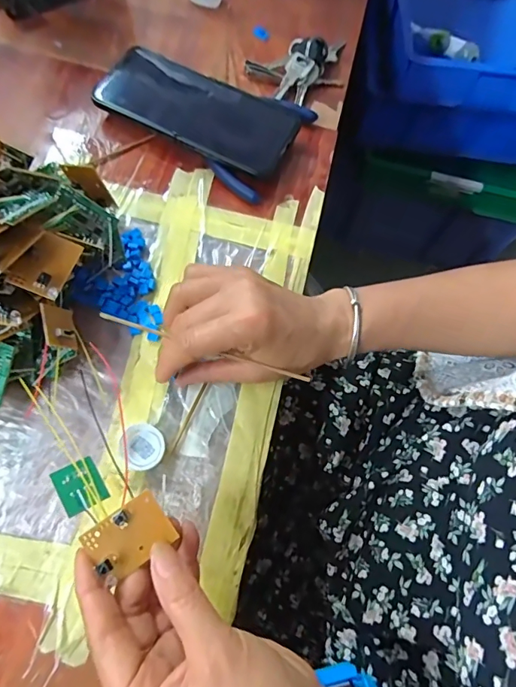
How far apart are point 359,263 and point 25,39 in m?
1.01

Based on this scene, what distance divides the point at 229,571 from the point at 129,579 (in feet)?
0.25

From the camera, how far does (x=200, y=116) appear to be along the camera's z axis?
39.7cm

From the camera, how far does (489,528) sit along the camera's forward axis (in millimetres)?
238

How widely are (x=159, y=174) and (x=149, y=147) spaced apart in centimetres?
3.3

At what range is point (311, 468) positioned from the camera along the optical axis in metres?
0.39

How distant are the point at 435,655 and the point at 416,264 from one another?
1.14 m

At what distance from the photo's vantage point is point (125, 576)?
0.23 m

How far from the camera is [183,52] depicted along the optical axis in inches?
18.18

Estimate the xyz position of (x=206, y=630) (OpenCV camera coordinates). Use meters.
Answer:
(-0.023, 0.128, 0.199)

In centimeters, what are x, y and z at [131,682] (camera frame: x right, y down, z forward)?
(-5.7, 15.1, 20.0)

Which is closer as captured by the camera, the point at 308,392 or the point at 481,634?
the point at 481,634

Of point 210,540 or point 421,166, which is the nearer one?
point 210,540

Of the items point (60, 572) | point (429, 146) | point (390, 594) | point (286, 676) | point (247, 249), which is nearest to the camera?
point (286, 676)

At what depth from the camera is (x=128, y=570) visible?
0.763ft

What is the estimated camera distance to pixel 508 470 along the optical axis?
0.786 feet

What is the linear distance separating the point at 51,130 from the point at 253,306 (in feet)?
0.95

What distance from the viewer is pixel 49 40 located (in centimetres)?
45.7

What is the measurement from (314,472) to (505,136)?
778 mm

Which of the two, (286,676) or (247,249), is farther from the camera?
(247,249)

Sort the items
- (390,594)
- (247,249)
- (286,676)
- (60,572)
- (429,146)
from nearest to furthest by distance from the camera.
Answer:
1. (286,676)
2. (60,572)
3. (390,594)
4. (247,249)
5. (429,146)

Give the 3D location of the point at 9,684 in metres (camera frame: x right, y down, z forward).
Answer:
(-0.145, 0.199, 0.261)

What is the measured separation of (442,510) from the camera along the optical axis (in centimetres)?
31.0
